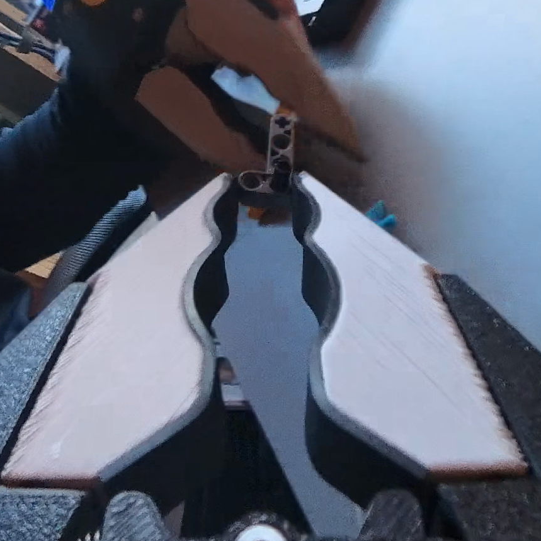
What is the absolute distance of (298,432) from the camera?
0.634 ft

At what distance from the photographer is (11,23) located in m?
4.400

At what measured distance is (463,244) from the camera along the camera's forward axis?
171 mm

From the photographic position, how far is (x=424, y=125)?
209mm

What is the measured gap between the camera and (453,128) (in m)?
0.196

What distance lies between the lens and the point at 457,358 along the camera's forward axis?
3.19 inches

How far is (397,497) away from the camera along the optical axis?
6.3 cm
